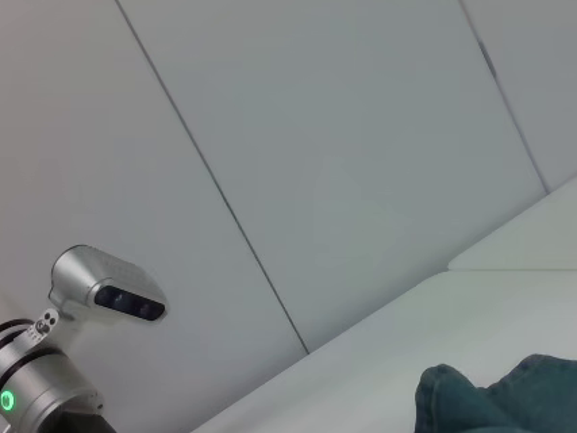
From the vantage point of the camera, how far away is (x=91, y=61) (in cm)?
89.2

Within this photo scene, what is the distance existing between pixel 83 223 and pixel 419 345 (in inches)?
14.92

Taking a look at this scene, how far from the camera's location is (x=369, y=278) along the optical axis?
1001mm

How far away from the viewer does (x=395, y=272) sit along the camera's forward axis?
3.323ft

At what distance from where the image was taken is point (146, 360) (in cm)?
91.7

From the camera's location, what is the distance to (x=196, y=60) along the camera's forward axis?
92.8 cm

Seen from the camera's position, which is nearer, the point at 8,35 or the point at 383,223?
the point at 8,35

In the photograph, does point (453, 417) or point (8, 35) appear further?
point (8, 35)

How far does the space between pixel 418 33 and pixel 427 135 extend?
12.8 centimetres

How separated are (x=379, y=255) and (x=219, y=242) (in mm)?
202

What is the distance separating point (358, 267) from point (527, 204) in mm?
257

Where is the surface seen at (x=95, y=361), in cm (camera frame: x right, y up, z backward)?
(-20.8, -15.7, -89.9)

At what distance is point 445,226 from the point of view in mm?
1035

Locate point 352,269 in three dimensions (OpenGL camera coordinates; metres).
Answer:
(0.077, -0.065, -0.994)

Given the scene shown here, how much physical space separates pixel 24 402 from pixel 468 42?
28.56 inches

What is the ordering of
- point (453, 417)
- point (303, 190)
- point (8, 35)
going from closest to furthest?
point (453, 417) < point (8, 35) < point (303, 190)

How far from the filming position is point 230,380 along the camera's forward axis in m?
0.95

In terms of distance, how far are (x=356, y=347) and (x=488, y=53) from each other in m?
0.43

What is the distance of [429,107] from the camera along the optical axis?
1023mm

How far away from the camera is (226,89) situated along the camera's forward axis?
93.9 centimetres

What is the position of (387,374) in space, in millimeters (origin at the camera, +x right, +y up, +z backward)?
(94, -150, -772)

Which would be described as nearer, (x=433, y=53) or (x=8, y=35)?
(x=8, y=35)

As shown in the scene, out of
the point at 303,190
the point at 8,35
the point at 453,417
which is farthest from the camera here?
the point at 303,190
